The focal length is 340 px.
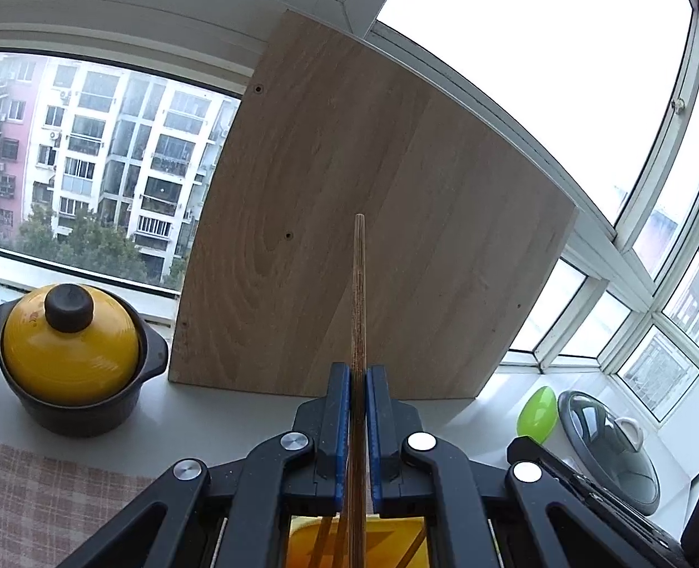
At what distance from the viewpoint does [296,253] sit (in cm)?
34.5

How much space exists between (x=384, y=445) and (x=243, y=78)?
1.105ft

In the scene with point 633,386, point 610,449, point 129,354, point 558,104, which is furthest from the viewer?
point 633,386

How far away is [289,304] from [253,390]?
0.130m

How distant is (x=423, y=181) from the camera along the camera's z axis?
36.2 centimetres

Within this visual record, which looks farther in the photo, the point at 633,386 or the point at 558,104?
the point at 633,386

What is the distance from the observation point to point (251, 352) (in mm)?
379

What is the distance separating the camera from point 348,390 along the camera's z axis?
106 mm

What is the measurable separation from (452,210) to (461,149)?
75mm

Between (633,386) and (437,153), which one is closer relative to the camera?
(437,153)

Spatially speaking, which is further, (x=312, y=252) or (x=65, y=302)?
(x=312, y=252)

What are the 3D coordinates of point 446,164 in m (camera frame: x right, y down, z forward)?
(0.110, -0.136, 0.363)

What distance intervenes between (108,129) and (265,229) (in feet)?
0.826

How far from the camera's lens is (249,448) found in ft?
1.098

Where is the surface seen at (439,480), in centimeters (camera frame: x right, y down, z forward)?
(2.0, 4.4, 6.6)

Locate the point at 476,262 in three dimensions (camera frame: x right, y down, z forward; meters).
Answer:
(0.175, -0.030, 0.450)

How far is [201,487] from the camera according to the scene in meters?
0.061

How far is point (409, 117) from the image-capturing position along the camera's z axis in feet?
1.052

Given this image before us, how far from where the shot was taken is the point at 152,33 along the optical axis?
0.215 metres

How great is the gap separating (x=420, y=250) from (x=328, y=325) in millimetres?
141

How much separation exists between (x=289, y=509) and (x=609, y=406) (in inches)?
53.26

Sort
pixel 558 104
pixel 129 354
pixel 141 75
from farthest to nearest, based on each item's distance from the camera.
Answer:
1. pixel 558 104
2. pixel 141 75
3. pixel 129 354

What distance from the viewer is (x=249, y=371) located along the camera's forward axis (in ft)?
1.278
